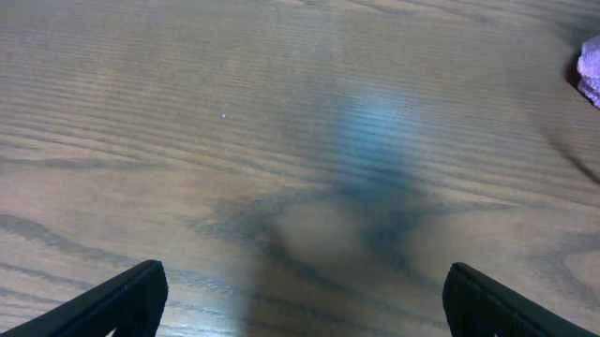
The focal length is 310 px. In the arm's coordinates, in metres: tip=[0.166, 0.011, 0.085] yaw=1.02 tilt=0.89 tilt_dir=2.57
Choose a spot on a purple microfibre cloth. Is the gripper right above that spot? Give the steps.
Purple microfibre cloth: pixel (586, 87)
Going straight down, the gripper lands at: (296, 293)
Error right in the image: about 0.237 m
Error up in the image: about 0.157 m
Image right, in the arm's axes = (cos(yaw), sin(yaw)) = (cos(1.02), sin(1.02)) = (0.523, 0.852)
Image up, in the arm's axes = (-sin(yaw), cos(yaw)) = (-0.852, 0.523)
Move = error right * image right + error up * image up = 0.237 * (0.523, 0.852) + 0.157 * (-0.852, 0.523) = (-0.010, 0.284) m
Target = tip + move = (0.166, 0.011) + (-0.010, 0.284) = (0.156, 0.295) m
Length of the move = sqrt((-0.010)^2 + 0.284^2) = 0.284 m
Lined up (within 0.02 m)? 0.284 >= 0.02, so no
